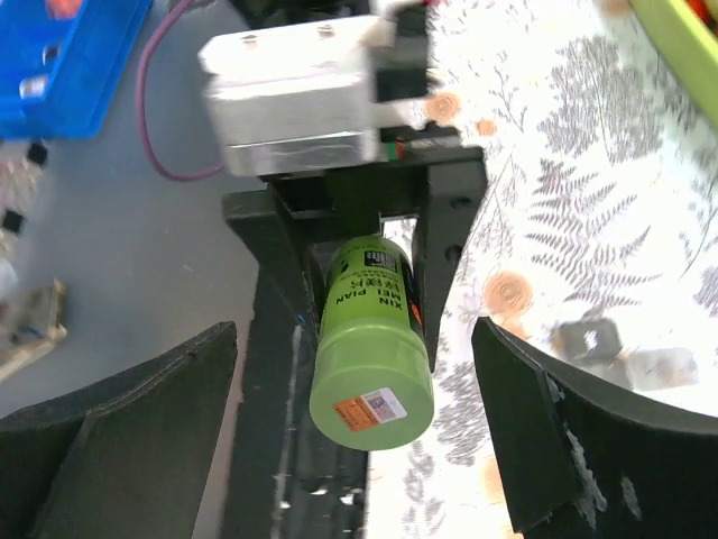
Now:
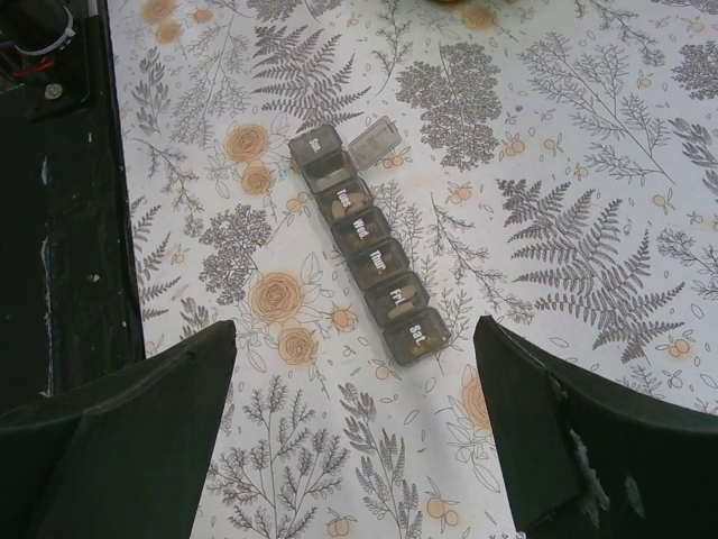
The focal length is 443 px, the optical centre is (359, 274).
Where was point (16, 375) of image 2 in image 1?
[255, 446]
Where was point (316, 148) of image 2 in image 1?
[591, 345]
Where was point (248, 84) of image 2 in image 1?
[521, 225]
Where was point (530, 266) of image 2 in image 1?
out of view
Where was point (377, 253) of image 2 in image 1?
hidden
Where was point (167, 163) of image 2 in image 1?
hidden
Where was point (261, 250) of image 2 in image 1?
hidden
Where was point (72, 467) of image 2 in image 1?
on the gripper
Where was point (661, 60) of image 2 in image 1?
out of view
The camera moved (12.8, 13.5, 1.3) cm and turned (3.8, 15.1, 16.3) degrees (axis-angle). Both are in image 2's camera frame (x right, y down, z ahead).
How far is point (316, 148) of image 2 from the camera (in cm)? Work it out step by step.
Same point in image 1: (591, 345)
Lens distortion: small
With the camera's turn undone = (591, 345) rotated by (-3.8, -15.1, -16.3) degrees = (473, 320)
Shift in y = 320 − 148 = 172 px
Pixels from centre = 320 − 274 = 46 px
Depth = (focal length × move down − pixels from centre × move ahead) / shift = (443 × 13.5 − 46 × 1.3) / 172 = (5980.5 − 59.8) / 172 = 5920.7 / 172 = 34.4 cm
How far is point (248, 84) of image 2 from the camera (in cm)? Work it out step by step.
Same point in image 1: (521, 225)
Lens distortion: small
With the camera's turn undone = (521, 225) rotated by (-3.8, -15.1, -16.3) degrees = (384, 231)
Shift in y = 231 − 84 = 147 px
Pixels from centre = 231 − 274 = -43 px
Depth = (focal length × move down − pixels from centre × move ahead) / shift = (443 × 13.5 − (-43) × 1.3) / 147 = (5980.5 − (-55.9)) / 147 = 6036.4 / 147 = 41.1 cm
